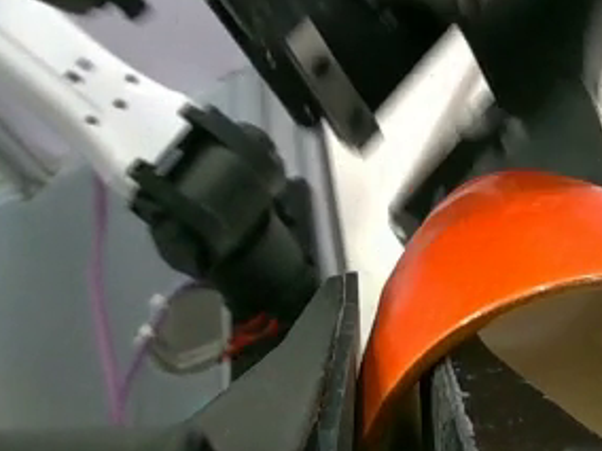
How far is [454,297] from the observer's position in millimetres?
112

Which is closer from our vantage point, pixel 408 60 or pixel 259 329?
pixel 408 60

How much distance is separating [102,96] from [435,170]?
12.70 inches

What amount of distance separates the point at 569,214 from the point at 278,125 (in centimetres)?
61.3

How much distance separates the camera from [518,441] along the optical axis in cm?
7.7

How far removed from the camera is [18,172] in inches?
32.60

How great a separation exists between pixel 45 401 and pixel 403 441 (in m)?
0.569

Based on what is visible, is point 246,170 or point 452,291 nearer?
point 452,291

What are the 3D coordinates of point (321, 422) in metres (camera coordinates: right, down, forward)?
(0.002, 0.021, 0.089)

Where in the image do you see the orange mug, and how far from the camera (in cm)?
[592, 265], 10.5 cm

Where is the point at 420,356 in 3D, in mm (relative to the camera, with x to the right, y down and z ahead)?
(15, 17, 106)

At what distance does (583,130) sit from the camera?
20.0 centimetres

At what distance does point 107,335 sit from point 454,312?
0.560 m

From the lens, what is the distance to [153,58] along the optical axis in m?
0.795

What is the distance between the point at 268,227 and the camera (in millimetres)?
542

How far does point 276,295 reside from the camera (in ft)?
1.851

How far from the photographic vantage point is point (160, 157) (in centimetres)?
49.5

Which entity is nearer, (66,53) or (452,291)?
(452,291)
